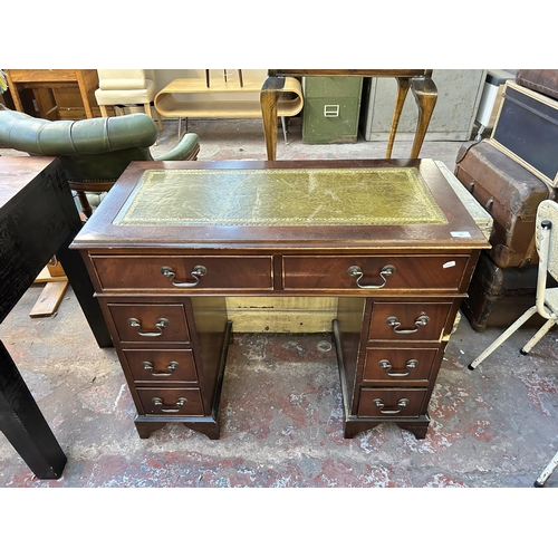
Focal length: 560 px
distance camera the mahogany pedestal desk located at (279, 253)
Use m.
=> 1.44 m.
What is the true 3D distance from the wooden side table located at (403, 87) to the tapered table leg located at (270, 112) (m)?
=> 0.51 m.
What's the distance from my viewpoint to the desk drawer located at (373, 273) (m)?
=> 1.47 m.
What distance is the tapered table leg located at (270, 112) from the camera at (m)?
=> 1.94 m.
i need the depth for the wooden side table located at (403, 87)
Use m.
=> 2.05 m.
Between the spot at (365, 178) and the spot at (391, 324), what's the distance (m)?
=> 0.44 m.
